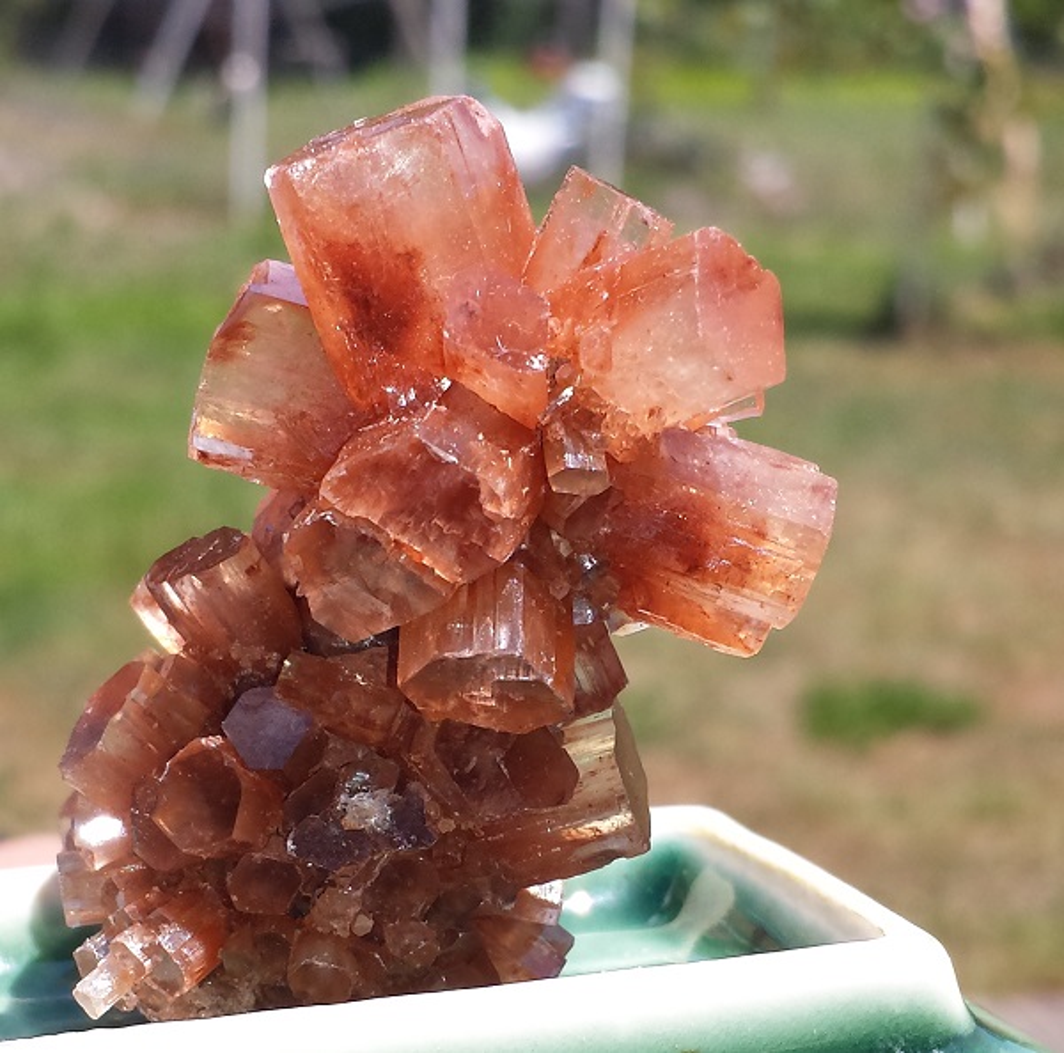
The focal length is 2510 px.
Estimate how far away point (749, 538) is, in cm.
14.5
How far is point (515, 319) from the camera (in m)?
0.139
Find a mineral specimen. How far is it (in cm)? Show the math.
Position in the image: (428, 580)
Opposite edges: (215, 1013), (612, 190)
Size in the image = √((612 - 215)² + (1013 - 190)²) = 914 px
True size ≈ 5.2 cm
Depth = focal length × true size / size in the image = 2510 × 5.2 / 914 = 14.3 cm
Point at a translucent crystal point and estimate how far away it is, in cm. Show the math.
Position in the image: (398, 236)
Opposite edges: (344, 385), (451, 98)
Size in the image = √((451 - 344)² + (385 - 98)²) = 306 px
True size ≈ 1.7 cm
Depth = focal length × true size / size in the image = 2510 × 1.7 / 306 = 13.9 cm
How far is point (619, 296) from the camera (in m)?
0.141
